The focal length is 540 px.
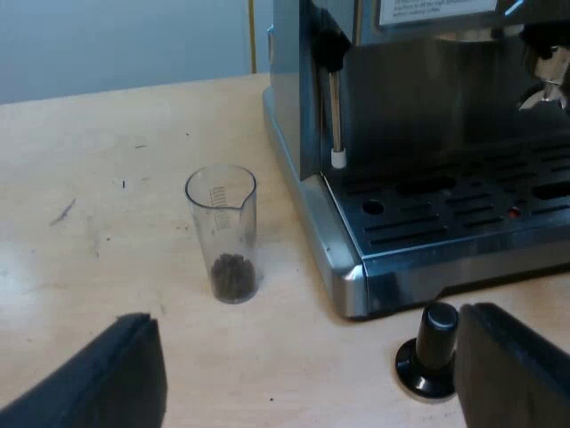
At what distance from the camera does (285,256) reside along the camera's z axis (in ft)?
1.63

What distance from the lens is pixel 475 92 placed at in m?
0.48

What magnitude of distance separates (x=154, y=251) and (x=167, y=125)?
21.3cm

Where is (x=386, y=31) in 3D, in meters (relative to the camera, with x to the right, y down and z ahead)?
(0.052, -0.107, 0.297)

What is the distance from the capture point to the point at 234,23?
1171 millimetres

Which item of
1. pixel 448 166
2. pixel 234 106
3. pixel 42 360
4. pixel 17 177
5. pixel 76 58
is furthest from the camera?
pixel 76 58

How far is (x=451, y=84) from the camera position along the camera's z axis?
46.7 cm

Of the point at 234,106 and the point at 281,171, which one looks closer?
the point at 281,171

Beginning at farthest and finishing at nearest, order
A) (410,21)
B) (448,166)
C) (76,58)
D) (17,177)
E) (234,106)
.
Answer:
(76,58)
(234,106)
(17,177)
(448,166)
(410,21)

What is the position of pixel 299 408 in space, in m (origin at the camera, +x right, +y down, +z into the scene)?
(0.005, 0.130, 0.389)

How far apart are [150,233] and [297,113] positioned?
0.18 m

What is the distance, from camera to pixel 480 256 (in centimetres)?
42.7

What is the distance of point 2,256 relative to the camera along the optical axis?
0.50 meters

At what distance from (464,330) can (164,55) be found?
118.4cm

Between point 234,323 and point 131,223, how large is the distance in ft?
0.54

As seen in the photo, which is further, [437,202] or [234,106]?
[234,106]

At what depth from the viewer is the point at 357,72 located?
0.43 m

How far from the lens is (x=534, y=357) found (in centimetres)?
9.1

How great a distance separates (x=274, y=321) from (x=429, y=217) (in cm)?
15.5

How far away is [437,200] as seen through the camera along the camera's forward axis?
46.5cm

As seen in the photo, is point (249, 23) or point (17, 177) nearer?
point (17, 177)

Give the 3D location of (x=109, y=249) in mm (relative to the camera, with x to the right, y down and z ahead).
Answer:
(-171, 20, 507)

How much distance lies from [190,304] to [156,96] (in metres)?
0.36
